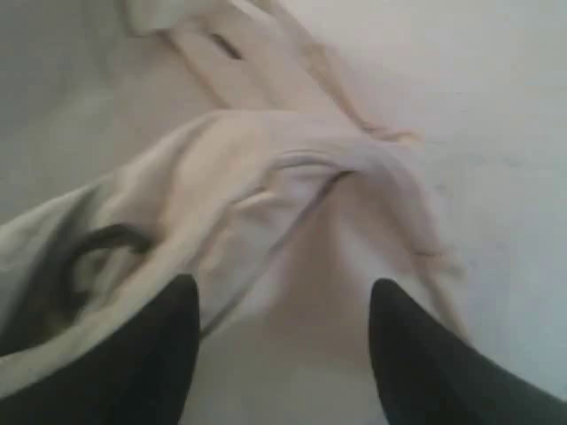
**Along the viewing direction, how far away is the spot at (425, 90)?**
It's 453 millimeters away.

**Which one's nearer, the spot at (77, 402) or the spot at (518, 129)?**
The spot at (77, 402) is the nearer one.

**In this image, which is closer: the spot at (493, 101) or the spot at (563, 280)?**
The spot at (563, 280) is closer to the camera.

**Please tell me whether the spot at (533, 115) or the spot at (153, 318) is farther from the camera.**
The spot at (533, 115) is further.

